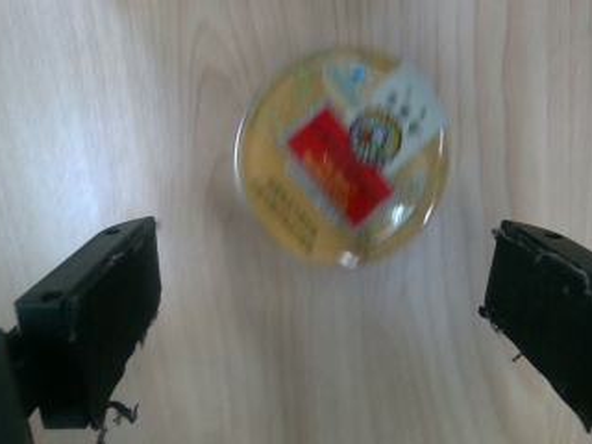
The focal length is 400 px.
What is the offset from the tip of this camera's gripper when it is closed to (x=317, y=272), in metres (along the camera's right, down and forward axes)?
(0.003, 0.014, 0.048)

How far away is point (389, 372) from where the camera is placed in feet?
0.58

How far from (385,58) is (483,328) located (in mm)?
126

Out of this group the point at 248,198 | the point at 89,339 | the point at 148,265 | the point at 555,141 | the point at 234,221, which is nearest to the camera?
the point at 89,339

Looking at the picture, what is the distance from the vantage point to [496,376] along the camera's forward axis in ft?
0.62

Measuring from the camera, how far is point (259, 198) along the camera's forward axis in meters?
0.13

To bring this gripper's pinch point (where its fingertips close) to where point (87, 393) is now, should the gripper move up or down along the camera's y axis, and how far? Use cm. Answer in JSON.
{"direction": "down", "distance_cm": 2.2}

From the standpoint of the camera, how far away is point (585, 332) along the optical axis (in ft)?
0.23

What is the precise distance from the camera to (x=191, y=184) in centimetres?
14.4

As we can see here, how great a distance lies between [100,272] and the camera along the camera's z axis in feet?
0.23

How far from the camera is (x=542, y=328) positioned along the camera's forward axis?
81 millimetres

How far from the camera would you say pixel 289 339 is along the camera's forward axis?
0.16 meters

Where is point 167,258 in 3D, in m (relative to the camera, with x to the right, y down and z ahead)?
(-0.048, 0.013, 0.148)

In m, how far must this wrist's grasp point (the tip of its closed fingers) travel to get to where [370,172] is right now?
0.03

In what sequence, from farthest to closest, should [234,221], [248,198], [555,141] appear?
[555,141], [234,221], [248,198]

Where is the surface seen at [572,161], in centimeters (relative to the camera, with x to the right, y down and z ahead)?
(11.7, -2.6, 17.4)

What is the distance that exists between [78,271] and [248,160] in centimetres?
6.7

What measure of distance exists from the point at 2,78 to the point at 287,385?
0.15 metres

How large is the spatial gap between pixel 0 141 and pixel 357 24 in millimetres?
129

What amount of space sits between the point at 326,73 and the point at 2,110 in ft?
0.35

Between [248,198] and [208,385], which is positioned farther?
[208,385]

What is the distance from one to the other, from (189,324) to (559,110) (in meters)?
0.17

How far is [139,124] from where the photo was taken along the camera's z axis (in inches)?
5.38

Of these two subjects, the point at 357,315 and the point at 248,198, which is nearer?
the point at 248,198

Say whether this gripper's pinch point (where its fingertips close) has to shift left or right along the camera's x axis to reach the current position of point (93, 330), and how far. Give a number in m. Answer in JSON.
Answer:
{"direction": "left", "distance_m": 0.039}

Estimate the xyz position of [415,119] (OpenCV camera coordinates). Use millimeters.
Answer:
(38, -33, 130)

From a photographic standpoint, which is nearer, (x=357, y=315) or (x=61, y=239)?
(x=61, y=239)
